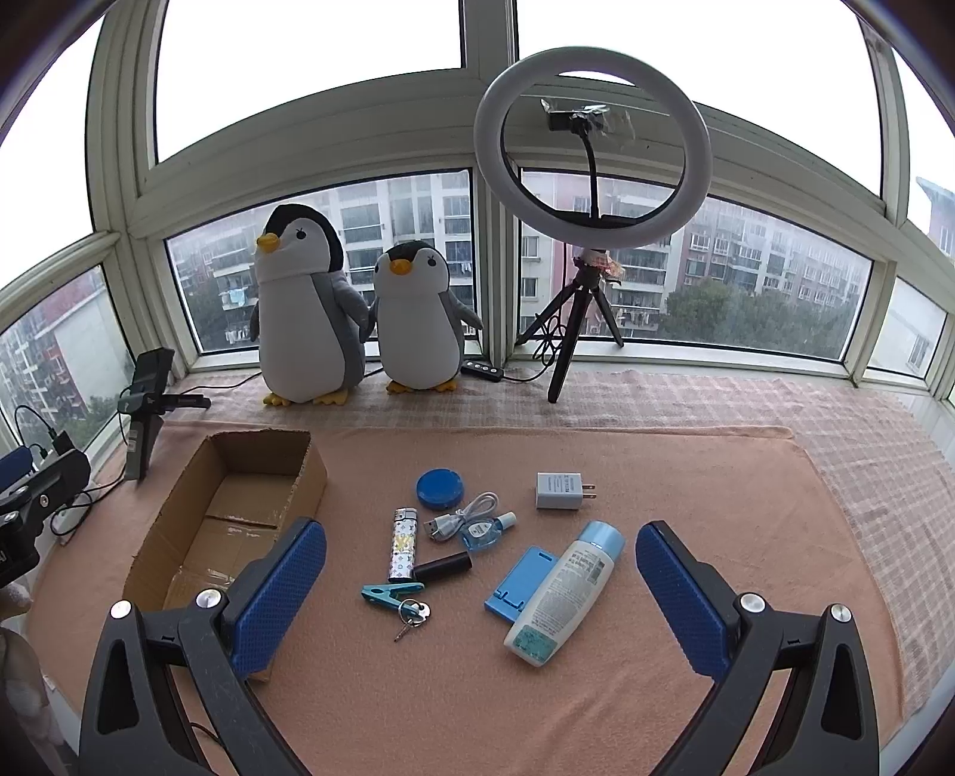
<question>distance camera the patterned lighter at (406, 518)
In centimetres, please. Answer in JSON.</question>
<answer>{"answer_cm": 35.4}</answer>
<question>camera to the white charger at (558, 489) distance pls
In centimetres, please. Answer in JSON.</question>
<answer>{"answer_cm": 36.2}</answer>
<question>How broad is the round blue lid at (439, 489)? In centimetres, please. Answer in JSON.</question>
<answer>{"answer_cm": 5.0}</answer>
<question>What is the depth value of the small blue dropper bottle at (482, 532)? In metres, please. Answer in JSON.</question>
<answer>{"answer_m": 0.332}</answer>
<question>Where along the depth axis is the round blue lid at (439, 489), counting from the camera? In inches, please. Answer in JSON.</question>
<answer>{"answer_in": 15.0}</answer>
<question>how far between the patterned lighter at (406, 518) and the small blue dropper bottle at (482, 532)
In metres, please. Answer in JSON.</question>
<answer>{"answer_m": 0.080}</answer>
